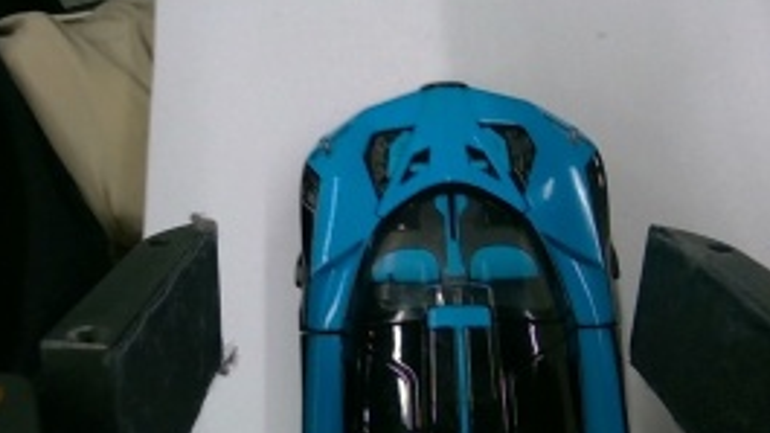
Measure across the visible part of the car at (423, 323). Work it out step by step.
True size: about 6.2 cm
Edges: (301, 325), (614, 321)
Size in the image = sqrt((614 - 301)^2 + (325 - 321)^2) = 313 px
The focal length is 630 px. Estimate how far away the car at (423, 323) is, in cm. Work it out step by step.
Distance from the camera = focal length * true size / size in the image = 630 * 6.2 / 313 = 12.5 cm
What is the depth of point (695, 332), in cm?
8.6
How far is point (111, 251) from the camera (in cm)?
28.5
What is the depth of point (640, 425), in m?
0.14
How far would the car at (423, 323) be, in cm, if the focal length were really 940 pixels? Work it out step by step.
Distance from the camera = focal length * true size / size in the image = 940 * 6.2 / 313 = 18.6 cm
